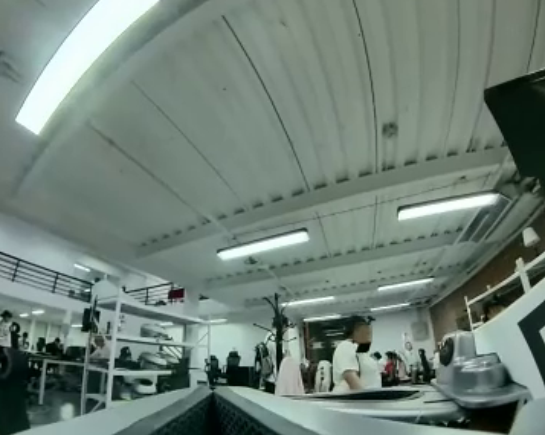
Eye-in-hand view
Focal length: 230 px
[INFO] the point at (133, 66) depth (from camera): 4ft
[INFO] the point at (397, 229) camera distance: 11ft
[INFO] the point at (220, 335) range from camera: 15ft
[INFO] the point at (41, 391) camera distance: 5ft
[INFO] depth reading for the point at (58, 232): 7ft
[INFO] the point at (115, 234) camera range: 9ft
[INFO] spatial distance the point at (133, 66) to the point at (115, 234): 8ft
